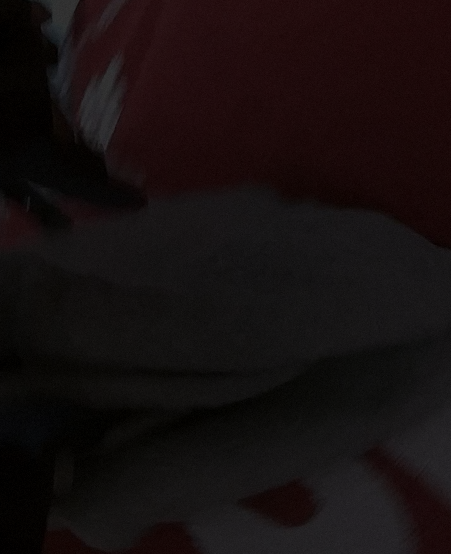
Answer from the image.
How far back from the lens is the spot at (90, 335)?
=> 9.8 centimeters
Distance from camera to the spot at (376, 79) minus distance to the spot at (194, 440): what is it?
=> 8.8 centimeters
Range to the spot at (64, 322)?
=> 9.9 centimeters
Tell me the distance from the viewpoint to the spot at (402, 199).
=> 22.8 centimeters
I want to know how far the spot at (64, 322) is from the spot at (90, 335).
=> 0.9 centimeters
